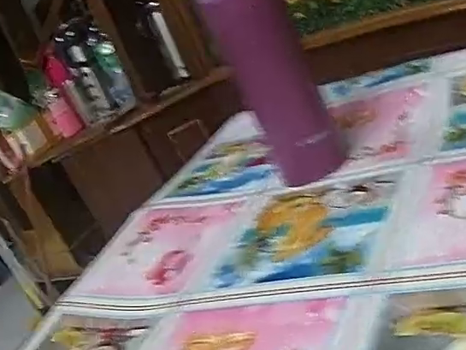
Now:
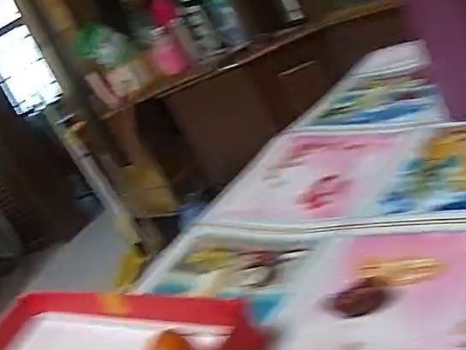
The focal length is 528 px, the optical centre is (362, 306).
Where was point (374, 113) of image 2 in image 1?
[225, 181]
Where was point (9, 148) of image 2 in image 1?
out of view
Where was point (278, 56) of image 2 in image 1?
[164, 116]
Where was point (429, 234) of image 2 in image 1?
[249, 307]
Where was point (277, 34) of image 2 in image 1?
[163, 94]
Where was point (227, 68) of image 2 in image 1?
[116, 129]
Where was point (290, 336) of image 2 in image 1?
out of view
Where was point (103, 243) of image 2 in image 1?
[12, 308]
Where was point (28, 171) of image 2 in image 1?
out of view
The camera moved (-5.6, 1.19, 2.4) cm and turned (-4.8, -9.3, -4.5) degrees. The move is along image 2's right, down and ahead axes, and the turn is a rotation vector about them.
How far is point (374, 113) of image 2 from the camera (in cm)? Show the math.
In image 1: (225, 181)
Lens distortion: too large to triangulate
Depth by eye ≈ 49.1 cm
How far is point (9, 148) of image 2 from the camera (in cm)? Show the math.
In image 1: out of view, so can't triangulate
Depth by eye ≈ 299.2 cm
